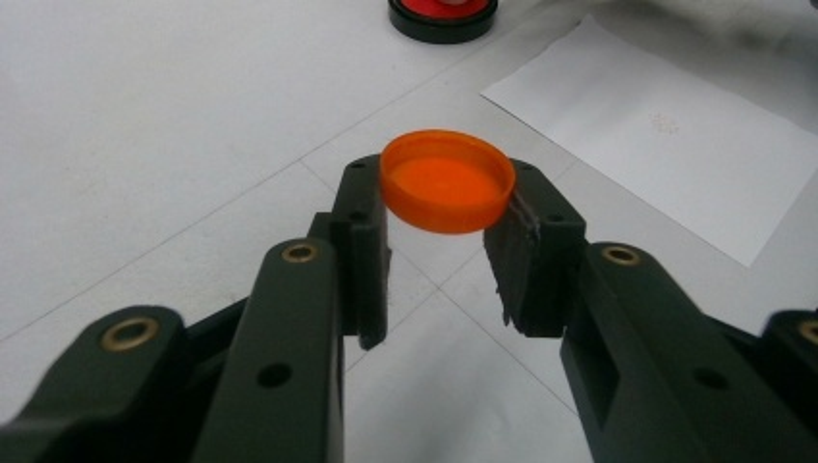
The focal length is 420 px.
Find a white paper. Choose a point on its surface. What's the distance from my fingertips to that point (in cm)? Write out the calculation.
Where the fingertips would meet: at (427, 213), depth ≈ 10.8 cm
White paper: at (716, 161), depth ≈ 20.5 cm
Ahead = object depth - fingertip depth = 20.5 - 10.8 = 9.7 cm
Right of the fingertips ≈ 14.7 cm
Down from the fingertips ≈ -3.0 cm
Straight-line distance = √(ahead² + right² + down²) = √(9.7² + 14.7² + (-3.0)²) = 17.9 cm
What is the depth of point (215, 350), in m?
0.073
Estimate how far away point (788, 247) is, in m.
0.179
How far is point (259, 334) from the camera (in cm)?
6.0
